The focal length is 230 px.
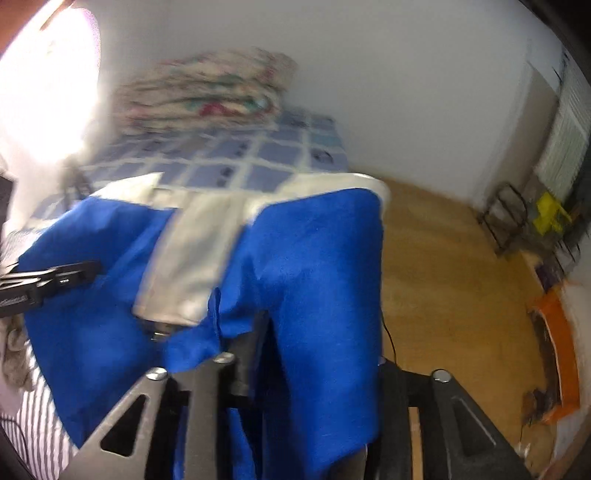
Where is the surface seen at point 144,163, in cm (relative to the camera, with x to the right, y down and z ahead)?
(-45.2, -28.8, 55.7)

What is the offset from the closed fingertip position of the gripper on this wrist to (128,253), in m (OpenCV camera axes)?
(-0.131, -0.039, 0.020)

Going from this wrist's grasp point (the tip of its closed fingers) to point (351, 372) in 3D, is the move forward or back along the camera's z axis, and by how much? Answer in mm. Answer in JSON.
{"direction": "back", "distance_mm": 60}

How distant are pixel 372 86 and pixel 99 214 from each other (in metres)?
1.42

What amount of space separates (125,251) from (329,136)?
91.1 centimetres

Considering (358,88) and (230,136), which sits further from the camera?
(358,88)

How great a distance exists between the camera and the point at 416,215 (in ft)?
3.72

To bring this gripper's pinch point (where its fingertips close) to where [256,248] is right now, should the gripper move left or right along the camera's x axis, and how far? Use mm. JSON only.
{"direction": "left", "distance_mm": 23}

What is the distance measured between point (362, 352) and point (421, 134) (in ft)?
5.24

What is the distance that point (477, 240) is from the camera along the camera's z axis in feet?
3.59

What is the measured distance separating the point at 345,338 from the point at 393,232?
3.365 feet

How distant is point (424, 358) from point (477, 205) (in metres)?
1.66

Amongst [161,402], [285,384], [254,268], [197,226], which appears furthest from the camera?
[197,226]

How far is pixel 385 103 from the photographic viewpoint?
105.5 centimetres

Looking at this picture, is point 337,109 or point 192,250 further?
point 337,109

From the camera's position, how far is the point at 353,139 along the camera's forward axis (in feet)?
4.14

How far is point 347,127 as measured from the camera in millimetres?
1203

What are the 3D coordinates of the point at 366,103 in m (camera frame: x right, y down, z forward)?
(0.438, -0.903, 1.079)

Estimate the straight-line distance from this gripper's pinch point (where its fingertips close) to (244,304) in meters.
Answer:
0.03

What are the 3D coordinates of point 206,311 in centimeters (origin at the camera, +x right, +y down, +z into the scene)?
(-5.5, 3.5, 13.8)

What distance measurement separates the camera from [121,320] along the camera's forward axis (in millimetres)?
118

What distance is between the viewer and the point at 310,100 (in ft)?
3.59

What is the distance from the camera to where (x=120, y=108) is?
62.5 centimetres

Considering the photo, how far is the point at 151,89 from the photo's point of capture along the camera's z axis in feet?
1.96

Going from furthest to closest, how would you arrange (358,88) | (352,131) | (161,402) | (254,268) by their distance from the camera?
(352,131)
(358,88)
(254,268)
(161,402)

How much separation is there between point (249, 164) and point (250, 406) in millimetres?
610

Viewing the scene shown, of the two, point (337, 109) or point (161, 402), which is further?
point (337, 109)
